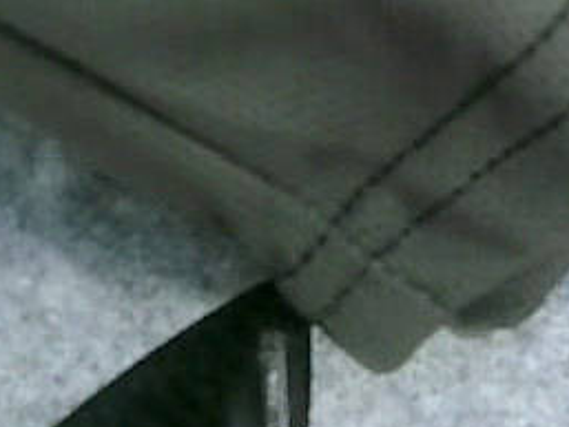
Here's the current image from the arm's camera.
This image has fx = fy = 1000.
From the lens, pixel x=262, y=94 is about 110 millimetres away.
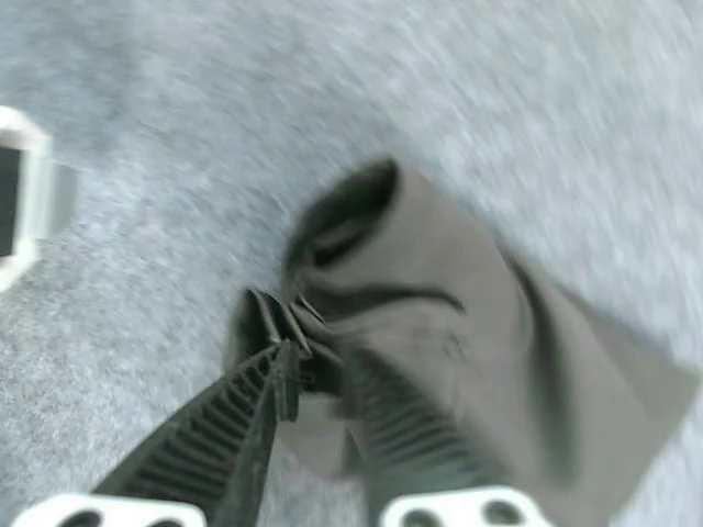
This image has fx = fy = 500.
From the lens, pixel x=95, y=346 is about 245 millimetres away.
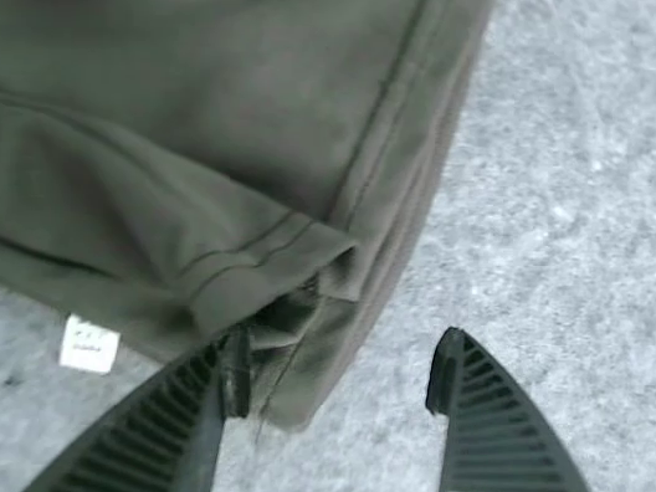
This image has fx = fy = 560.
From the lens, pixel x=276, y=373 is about 164 millimetres away.
